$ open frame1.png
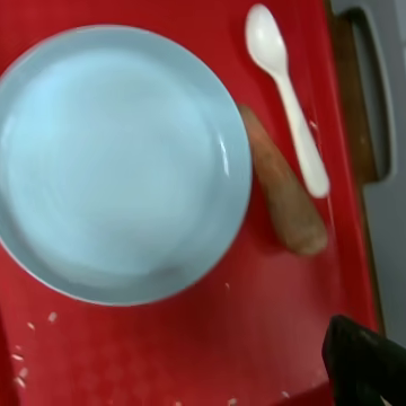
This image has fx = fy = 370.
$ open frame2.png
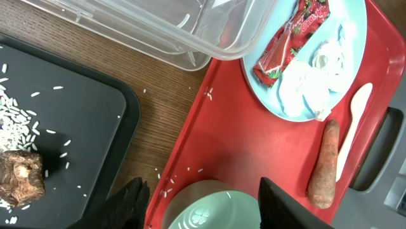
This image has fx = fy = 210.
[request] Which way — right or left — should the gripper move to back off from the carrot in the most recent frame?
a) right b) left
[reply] b)
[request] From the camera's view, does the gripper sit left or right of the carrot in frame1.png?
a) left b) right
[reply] a)
